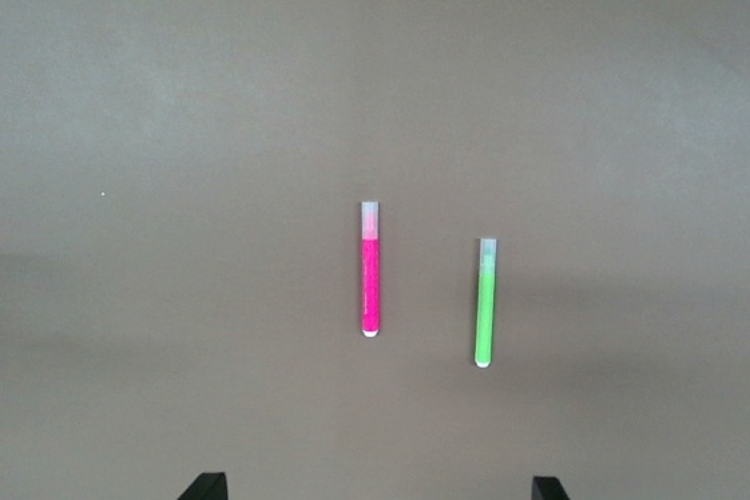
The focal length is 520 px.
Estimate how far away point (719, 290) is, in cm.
54.5
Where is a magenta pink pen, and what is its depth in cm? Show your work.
Pixel: (369, 206)
Endpoints: (370, 202), (371, 336)
Span in the image = sqrt((371 - 370)^2 + (336 - 202)^2) = 134 px
Real span: about 13.1 cm
Depth = focal length * real span / span in the image = 520 * 13.1 / 134 = 50.8 cm
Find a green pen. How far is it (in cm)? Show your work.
Pixel: (488, 242)
Endpoints: (482, 367), (489, 238)
Span in the image = sqrt((489 - 482)^2 + (367 - 238)^2) = 129 px
Real span: about 13.2 cm
Depth = focal length * real span / span in the image = 520 * 13.2 / 129 = 53.2 cm
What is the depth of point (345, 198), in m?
0.494
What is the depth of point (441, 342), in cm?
53.4
